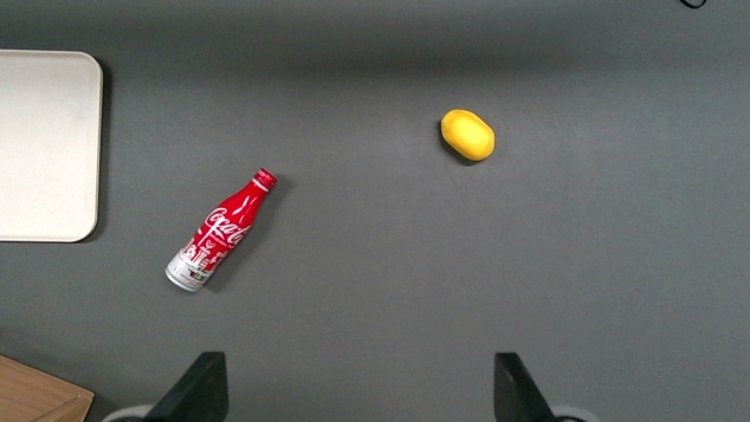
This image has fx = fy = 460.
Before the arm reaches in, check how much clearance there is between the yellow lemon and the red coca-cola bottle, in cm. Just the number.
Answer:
23.2
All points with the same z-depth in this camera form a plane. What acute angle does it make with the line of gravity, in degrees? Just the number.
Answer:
89
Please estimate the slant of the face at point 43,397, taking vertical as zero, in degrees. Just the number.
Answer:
0
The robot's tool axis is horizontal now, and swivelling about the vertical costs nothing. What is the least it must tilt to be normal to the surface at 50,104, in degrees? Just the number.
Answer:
90
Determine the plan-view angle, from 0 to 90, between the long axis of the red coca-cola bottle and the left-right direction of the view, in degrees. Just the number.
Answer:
49
